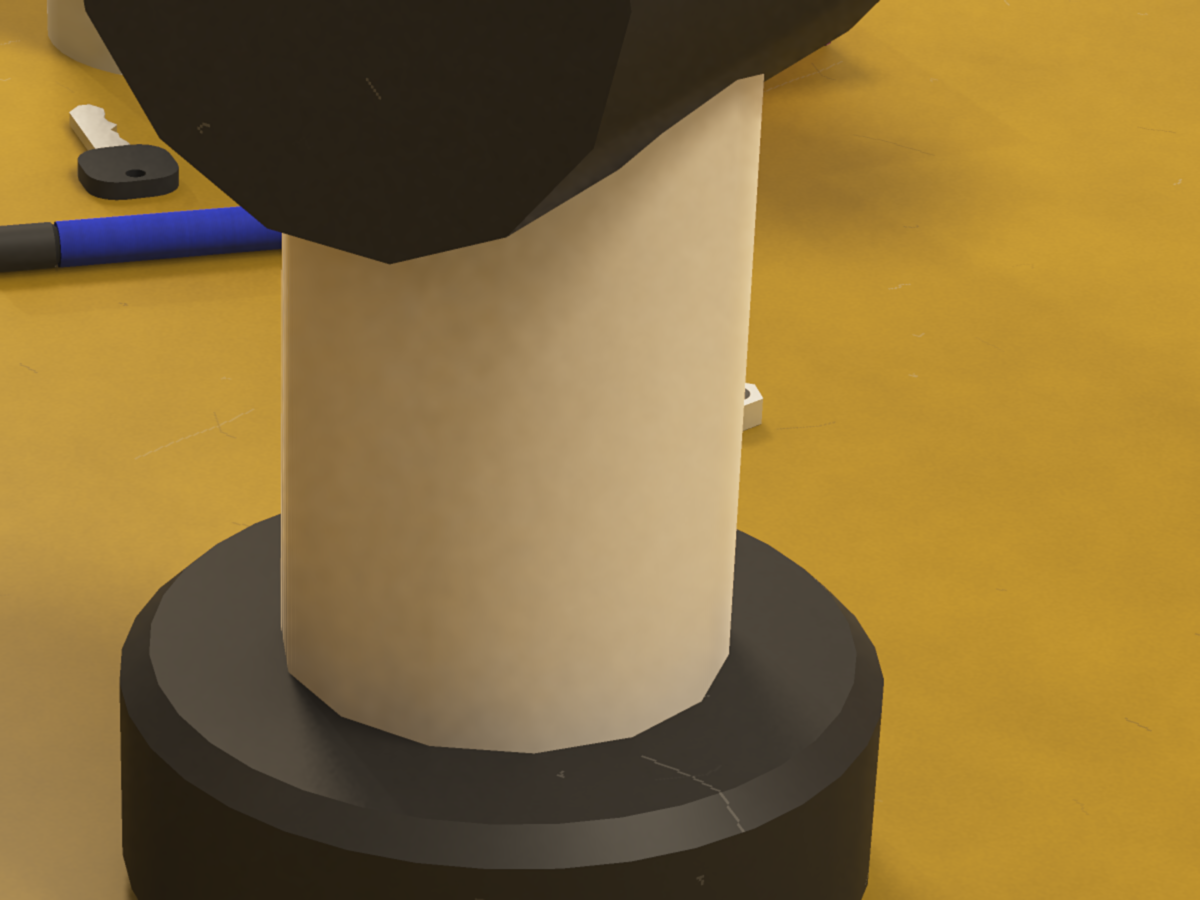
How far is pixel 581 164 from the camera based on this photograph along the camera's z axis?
445mm

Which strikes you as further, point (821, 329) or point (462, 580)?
point (821, 329)

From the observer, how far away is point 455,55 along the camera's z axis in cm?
44.7

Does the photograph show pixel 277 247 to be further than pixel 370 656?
Yes

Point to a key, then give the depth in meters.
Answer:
(119, 160), 0.760 meters

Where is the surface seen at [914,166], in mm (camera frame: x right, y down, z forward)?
(63, -56, 784)

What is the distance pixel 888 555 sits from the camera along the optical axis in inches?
24.93

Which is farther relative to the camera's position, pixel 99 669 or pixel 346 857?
pixel 99 669

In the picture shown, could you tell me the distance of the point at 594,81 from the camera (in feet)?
1.44

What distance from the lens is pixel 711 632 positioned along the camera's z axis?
1.698 ft

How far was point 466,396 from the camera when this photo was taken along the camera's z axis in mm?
483

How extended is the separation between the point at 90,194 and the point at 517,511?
0.28 meters

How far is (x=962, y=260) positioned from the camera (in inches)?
29.21

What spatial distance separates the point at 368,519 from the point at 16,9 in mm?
375

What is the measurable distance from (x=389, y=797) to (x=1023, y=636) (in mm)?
150

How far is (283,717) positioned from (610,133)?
0.11 m

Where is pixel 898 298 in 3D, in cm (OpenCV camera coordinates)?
(5.5, -2.8, 72.5)

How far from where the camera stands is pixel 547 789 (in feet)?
1.63
